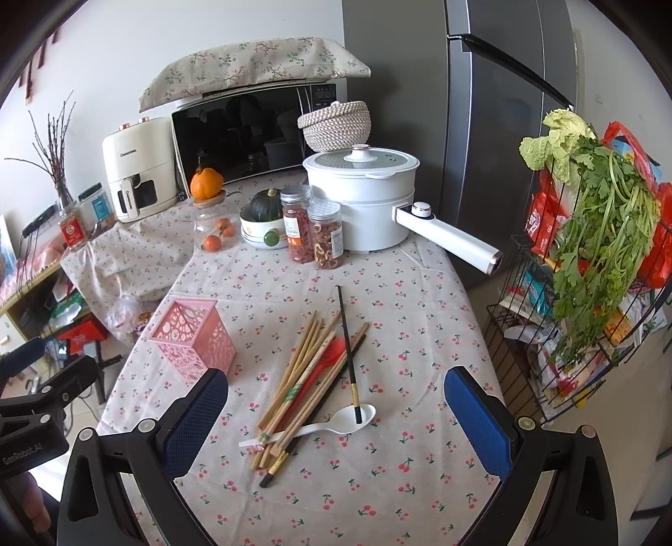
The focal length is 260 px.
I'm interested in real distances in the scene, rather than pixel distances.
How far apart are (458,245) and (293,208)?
0.287 m

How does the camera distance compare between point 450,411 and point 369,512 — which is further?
point 450,411

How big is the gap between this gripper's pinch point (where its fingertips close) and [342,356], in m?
0.216

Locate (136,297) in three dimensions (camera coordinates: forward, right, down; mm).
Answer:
(619, -619, 6)

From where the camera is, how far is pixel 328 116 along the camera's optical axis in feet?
1.456

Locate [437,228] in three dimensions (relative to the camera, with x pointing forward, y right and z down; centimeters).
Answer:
(39.6, 16.3, -11.2)

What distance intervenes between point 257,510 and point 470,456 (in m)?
0.238

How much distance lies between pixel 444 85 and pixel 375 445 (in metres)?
0.725

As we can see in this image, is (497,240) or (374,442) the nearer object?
(374,442)

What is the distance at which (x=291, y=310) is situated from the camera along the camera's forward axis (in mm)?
419

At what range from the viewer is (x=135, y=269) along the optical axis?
0.613 m

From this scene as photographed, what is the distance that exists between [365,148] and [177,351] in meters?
0.469

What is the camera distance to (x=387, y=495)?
0.202 m

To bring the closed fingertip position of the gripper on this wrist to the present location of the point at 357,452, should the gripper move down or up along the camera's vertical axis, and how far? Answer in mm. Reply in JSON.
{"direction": "down", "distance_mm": 135}

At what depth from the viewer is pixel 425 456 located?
9.12 inches

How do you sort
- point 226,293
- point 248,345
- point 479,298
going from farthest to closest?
point 479,298 > point 226,293 > point 248,345

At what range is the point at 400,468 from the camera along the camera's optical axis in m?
0.225

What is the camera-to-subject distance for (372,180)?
40.3 centimetres

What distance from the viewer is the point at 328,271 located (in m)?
0.491

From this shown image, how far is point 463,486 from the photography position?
19.3 centimetres

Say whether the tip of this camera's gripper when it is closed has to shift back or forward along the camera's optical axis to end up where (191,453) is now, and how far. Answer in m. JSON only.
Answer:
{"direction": "back", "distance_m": 0.061}

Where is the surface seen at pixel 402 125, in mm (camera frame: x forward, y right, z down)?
(631, 189, -504)

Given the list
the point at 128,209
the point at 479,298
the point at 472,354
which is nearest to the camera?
the point at 472,354

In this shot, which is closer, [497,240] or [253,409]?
[253,409]

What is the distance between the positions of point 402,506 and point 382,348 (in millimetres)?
214

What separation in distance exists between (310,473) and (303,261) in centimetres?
38.6

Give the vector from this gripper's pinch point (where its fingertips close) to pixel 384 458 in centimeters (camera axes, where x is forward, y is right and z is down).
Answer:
(10.8, 4.9, 13.9)
